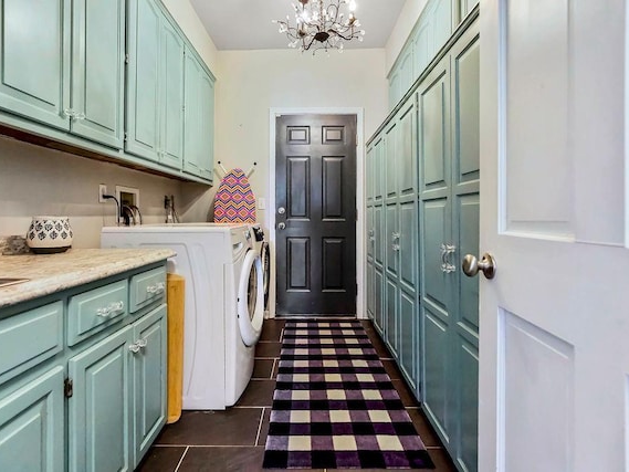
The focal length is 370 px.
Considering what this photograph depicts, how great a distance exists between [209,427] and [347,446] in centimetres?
66

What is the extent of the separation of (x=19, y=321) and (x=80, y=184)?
1329 millimetres

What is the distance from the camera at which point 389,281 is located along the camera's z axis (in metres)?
2.51

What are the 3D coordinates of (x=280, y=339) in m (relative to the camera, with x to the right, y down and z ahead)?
(-0.28, 0.86, 3.01)

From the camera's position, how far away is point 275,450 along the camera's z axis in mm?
1560

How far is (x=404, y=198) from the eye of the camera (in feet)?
6.94

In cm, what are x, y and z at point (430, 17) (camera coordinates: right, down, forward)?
(78, -148, 250)

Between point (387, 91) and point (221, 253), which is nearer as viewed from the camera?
point (221, 253)

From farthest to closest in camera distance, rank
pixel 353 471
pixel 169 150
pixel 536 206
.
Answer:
pixel 169 150
pixel 353 471
pixel 536 206

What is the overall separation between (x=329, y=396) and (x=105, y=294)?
1.37 meters

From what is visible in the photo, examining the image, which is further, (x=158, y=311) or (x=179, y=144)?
(x=179, y=144)

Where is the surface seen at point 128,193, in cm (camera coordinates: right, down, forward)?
(-125, -28, 242)

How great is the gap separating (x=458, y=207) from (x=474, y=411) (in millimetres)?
680

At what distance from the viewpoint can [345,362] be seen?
253cm

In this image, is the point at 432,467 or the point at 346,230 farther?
the point at 346,230

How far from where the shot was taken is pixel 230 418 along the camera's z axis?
181 centimetres

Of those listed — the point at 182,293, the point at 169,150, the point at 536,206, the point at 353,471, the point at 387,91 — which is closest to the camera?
the point at 536,206

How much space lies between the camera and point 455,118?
1.36 metres

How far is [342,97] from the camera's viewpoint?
3671mm

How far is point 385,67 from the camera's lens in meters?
3.65

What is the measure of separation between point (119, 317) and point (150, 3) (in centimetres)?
183

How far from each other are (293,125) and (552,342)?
3.34m

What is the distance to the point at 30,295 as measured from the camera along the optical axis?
765 mm
